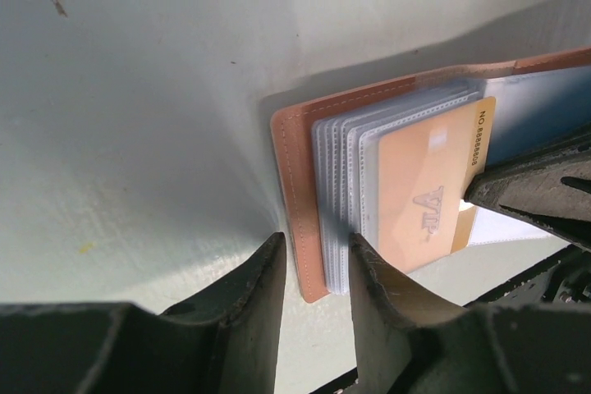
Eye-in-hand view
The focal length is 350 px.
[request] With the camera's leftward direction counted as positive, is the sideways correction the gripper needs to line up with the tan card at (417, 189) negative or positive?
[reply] Negative.
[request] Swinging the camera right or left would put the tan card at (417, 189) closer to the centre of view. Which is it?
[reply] Right.
